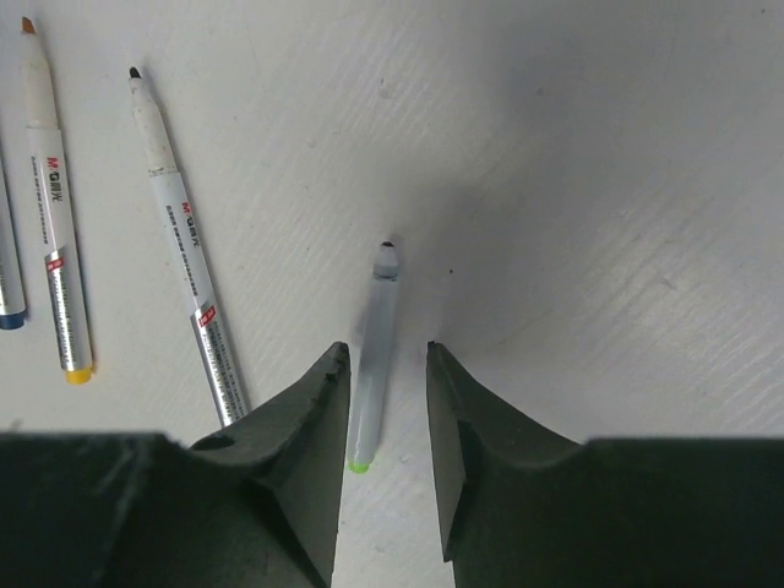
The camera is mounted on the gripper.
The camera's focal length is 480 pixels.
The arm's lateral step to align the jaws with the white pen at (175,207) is 7cm left.
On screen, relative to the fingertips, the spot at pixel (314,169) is higher.
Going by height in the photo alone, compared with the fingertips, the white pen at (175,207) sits higher.
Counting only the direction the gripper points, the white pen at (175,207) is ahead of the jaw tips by 4cm.
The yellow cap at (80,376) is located 14cm from the end effector's fingertips.
